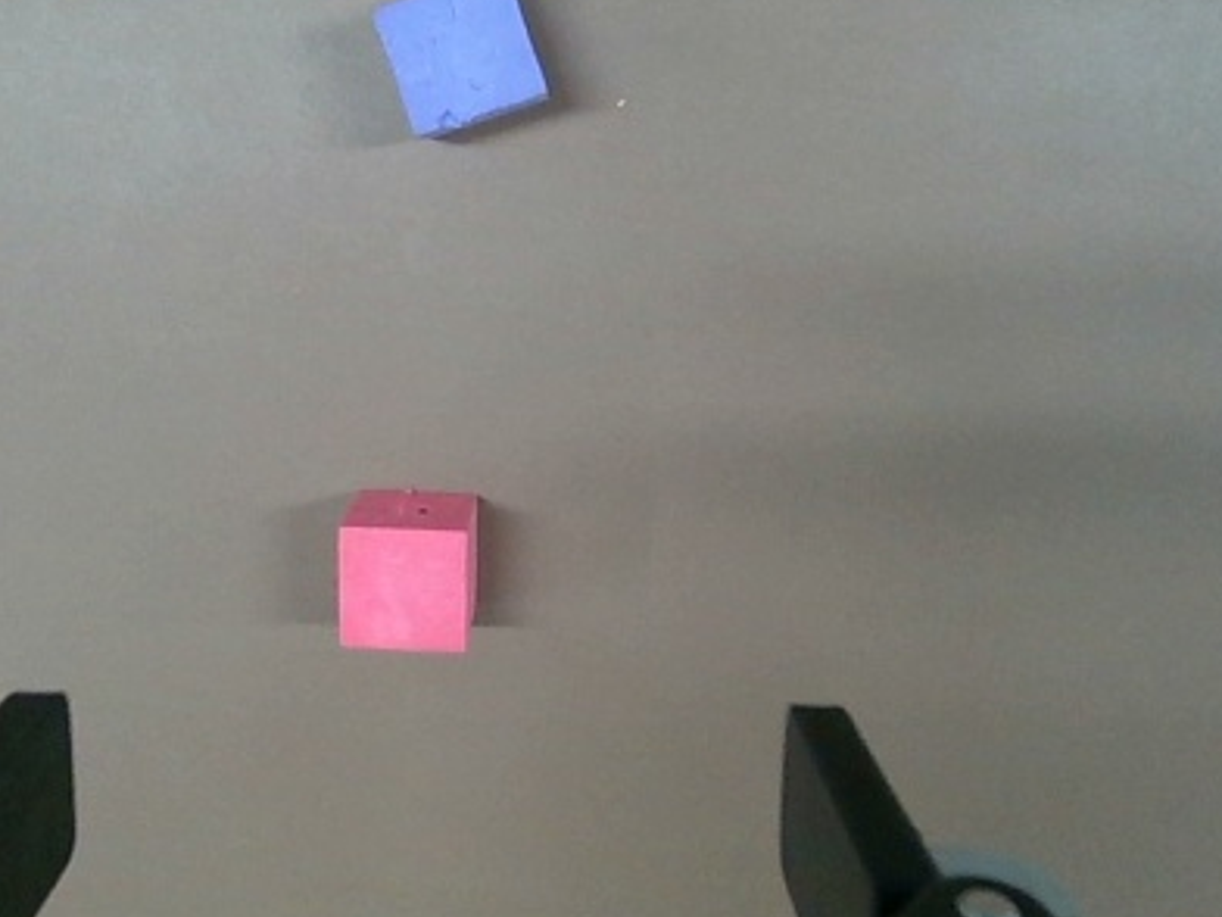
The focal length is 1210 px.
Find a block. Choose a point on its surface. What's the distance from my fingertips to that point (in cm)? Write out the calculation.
Where the fingertips would meet: pixel (429, 773), depth ~ 16.4 cm
Block: pixel (403, 538), depth ~ 55.3 cm
Forward = object depth - fingertip depth = 55.3 - 16.4 = 38.9 cm
Right of the fingertips ~ -3.6 cm
Down from the fingertips ~ 3.9 cm
Straight-line distance = sqrt(forward**2 + right**2 + down**2) = sqrt(38.9**2 + (-3.6)**2 + 3.9**2) = 39.3 cm
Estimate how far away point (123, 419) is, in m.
0.611
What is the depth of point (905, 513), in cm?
60.0
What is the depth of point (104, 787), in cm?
63.8
